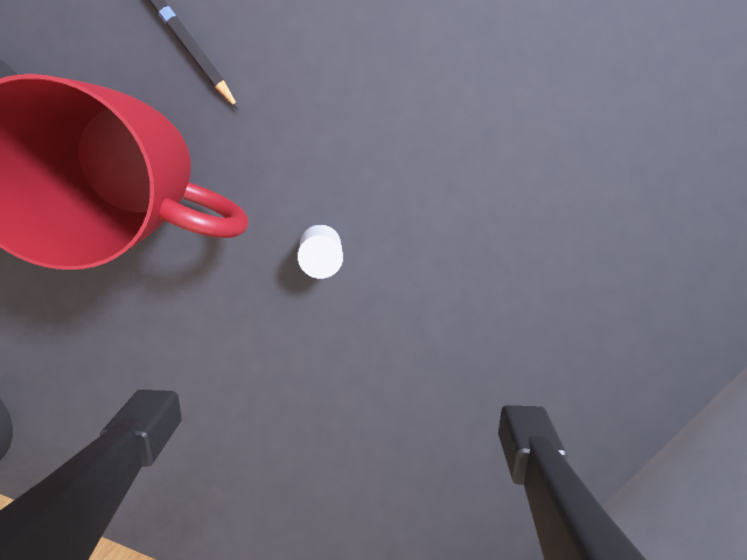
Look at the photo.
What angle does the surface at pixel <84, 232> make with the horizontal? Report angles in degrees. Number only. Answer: 86
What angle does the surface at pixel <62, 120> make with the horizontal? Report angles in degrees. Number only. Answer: 81
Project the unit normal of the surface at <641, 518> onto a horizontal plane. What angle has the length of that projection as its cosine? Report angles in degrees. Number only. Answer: 0
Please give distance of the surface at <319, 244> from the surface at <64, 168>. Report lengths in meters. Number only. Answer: 0.146
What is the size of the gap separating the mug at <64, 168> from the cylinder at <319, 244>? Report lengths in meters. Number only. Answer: 0.034
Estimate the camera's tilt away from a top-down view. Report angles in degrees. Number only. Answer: 20
